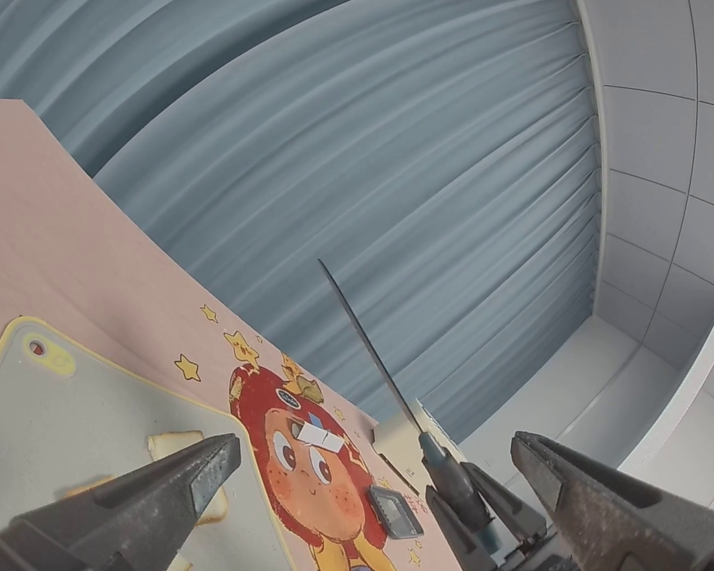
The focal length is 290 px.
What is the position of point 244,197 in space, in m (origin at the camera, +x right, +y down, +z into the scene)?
(-0.373, -0.292, 0.921)

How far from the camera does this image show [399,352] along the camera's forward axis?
154.0 cm

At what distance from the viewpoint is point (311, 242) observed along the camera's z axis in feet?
3.521

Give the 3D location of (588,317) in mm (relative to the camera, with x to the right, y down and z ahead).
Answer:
(2505, 330, 2632)

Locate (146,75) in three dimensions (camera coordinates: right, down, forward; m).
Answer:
(-0.567, -0.569, 0.581)

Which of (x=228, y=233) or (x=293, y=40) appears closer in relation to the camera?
(x=293, y=40)

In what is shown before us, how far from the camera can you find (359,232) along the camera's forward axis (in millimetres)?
1135

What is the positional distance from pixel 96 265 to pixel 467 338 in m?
1.812

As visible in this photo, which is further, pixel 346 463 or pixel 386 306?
pixel 386 306

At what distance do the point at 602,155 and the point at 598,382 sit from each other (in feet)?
6.792

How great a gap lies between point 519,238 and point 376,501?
5.151 feet

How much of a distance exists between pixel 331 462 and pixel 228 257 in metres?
0.773

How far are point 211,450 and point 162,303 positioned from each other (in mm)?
333

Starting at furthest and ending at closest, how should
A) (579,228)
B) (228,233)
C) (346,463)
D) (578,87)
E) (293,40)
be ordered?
(579,228), (578,87), (228,233), (293,40), (346,463)

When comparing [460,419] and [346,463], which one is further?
[460,419]

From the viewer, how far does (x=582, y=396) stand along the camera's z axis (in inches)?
88.26

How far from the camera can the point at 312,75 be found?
801 millimetres

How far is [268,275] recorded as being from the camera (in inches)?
41.64

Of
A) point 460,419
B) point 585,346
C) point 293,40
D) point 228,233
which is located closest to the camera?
point 293,40

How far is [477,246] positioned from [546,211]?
23.28 inches

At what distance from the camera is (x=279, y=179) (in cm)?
92.9

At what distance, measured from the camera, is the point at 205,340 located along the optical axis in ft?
1.232

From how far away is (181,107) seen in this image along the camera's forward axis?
2.160 feet
